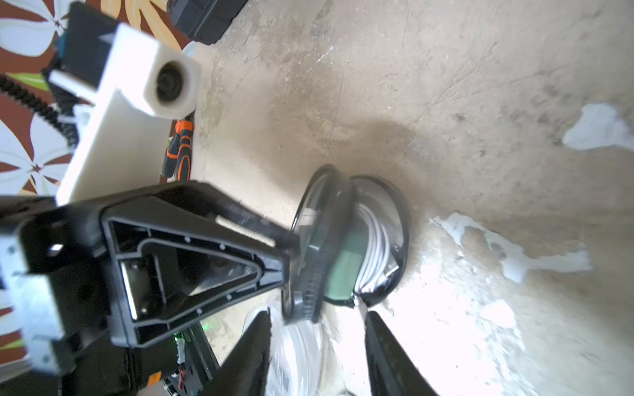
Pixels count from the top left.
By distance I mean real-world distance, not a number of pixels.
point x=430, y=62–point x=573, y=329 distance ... 16.1 cm.
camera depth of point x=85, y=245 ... 9.6 cm.
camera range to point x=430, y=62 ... 15.5 cm.
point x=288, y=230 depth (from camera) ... 13.6 cm.
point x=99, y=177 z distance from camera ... 11.1 cm.
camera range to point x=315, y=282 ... 12.9 cm.
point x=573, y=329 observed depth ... 10.7 cm.
